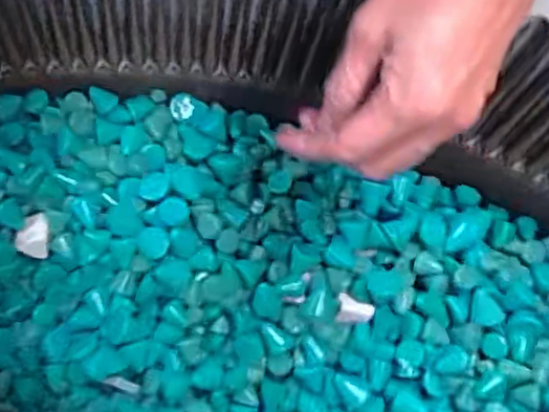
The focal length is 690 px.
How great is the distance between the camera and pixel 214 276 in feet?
1.41

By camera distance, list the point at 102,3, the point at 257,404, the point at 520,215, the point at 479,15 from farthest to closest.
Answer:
1. the point at 520,215
2. the point at 257,404
3. the point at 102,3
4. the point at 479,15

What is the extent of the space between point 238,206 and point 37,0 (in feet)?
0.58

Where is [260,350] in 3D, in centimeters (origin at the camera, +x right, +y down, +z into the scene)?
(-1.0, 9.0, 43.6)

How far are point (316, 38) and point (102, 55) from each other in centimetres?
14.0

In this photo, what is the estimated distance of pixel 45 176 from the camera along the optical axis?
1.377ft

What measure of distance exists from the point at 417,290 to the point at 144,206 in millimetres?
179

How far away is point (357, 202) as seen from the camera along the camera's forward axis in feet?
1.55

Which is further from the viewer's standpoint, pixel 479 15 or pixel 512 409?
pixel 512 409

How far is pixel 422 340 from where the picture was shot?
0.44 m

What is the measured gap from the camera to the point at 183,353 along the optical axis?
0.43 m

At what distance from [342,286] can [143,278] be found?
0.13 meters

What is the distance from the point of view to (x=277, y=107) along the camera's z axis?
483mm

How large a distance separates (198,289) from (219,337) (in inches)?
1.39

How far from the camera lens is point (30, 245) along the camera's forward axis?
41.1 cm

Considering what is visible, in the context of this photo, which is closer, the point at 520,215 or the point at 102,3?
the point at 102,3

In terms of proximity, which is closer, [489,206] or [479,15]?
[479,15]

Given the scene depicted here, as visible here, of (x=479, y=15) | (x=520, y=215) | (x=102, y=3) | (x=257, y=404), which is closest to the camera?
(x=479, y=15)

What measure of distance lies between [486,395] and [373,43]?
242mm

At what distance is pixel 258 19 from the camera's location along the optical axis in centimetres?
40.8

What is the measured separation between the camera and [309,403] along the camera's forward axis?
0.44 m

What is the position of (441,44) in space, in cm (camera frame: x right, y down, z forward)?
(6.7, -6.6, 28.6)

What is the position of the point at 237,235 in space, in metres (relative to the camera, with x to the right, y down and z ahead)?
(-0.024, 0.019, 0.439)
